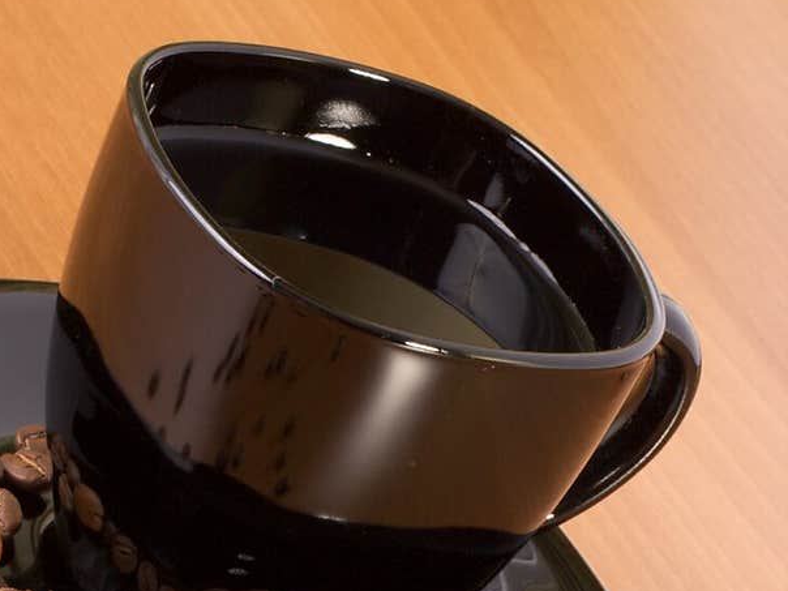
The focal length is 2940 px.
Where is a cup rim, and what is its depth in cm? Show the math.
Position in the image: (369, 324)
Edges: (127, 89), (656, 342)
Span in the image = √((656 - 127)² + (342 - 89)²) = 586 px
Physical span ≈ 7.9 cm
Distance from the camera = focal length · physical span / span in the image = 2940 · 7.9 / 586 = 39.6 cm
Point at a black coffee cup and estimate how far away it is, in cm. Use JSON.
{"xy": [332, 365], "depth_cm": 39.0}
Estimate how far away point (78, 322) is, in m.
0.423
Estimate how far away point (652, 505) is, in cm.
52.9
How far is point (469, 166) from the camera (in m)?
0.443
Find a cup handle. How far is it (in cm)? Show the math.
Position in the image: (642, 419)
Edges: (560, 523), (694, 332)
Span in the image = √((694 - 560)² + (523 - 332)²) = 233 px
Physical span ≈ 3.4 cm
Distance from the camera = focal length · physical span / span in the image = 2940 · 3.4 / 233 = 42.9 cm
